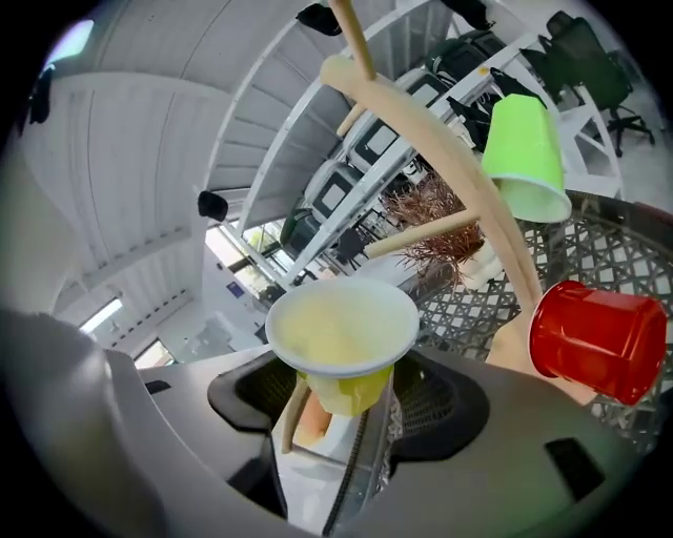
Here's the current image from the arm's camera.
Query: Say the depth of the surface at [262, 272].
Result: 4.49 meters
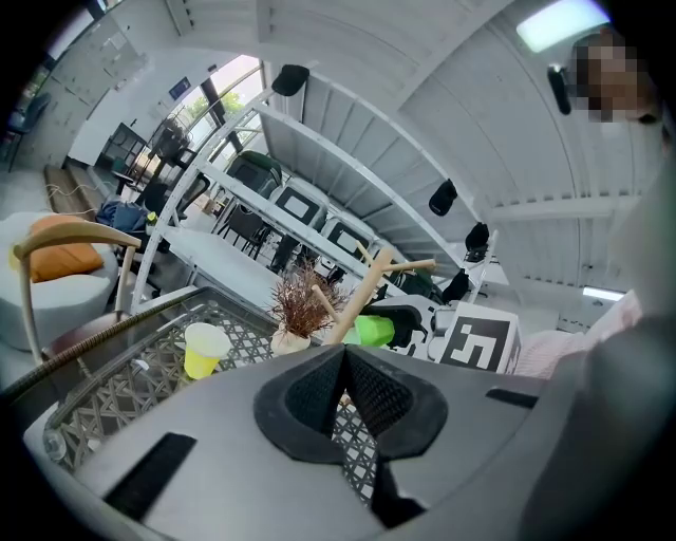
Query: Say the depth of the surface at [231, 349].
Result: 0.31 meters
